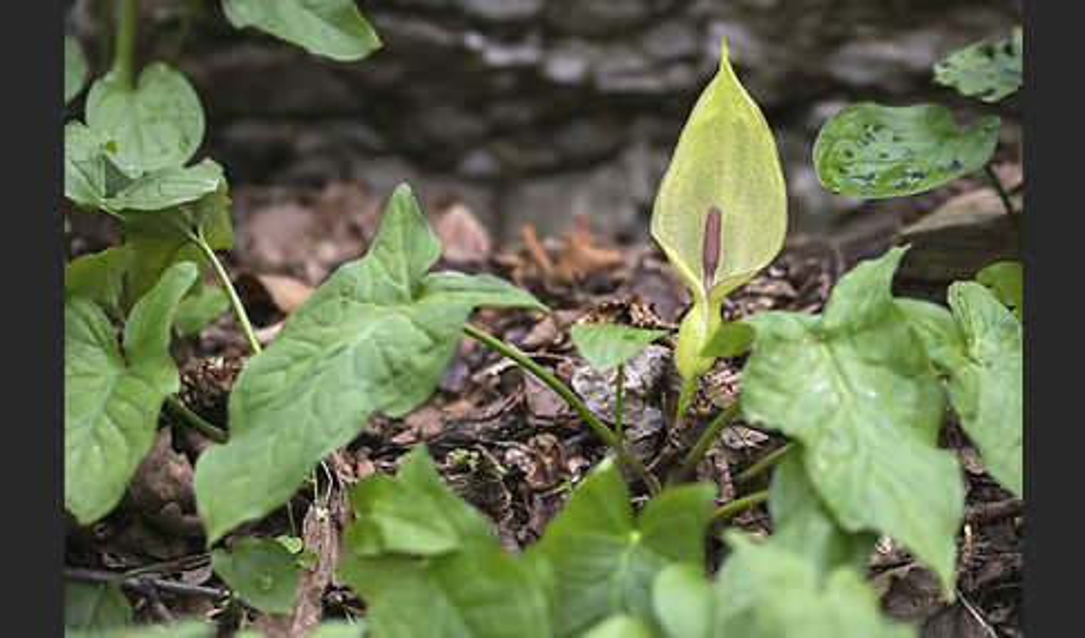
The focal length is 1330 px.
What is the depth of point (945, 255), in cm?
84.7
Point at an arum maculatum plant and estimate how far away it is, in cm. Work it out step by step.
Position in the image: (719, 208)
Edges: (679, 418), (724, 43)
Size in pixels = sqrt((724 - 679)^2 + (418 - 43)^2) = 378 px
Physical size ≈ 18.9 cm
Depth = focal length * physical size / size in pixels = 1330 * 18.9 / 378 = 66.5 cm
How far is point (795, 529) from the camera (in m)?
0.55
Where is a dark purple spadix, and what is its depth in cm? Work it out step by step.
Position in the image: (711, 246)
Edges: (708, 288), (713, 206)
Size in pixels = sqrt((713 - 708)^2 + (288 - 206)^2) = 82 px
Physical size ≈ 4.1 cm
Depth = focal length * physical size / size in pixels = 1330 * 4.1 / 82 = 66.5 cm
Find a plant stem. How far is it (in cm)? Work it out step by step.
Position in the image: (572, 402)
Edges: (465, 324), (657, 482)
Size in pixels = sqrt((657 - 465)^2 + (482 - 324)^2) = 249 px
Physical size ≈ 12.3 cm
Depth = focal length * physical size / size in pixels = 1330 * 12.3 / 249 = 65.7 cm
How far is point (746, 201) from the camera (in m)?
0.67
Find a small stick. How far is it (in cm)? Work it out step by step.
Position in the image: (143, 583)
Edges: (65, 572), (228, 594)
Size in pixels = sqrt((228 - 65)^2 + (594 - 572)^2) = 164 px
Physical size ≈ 7.6 cm
Depth = focal length * physical size / size in pixels = 1330 * 7.6 / 164 = 61.6 cm
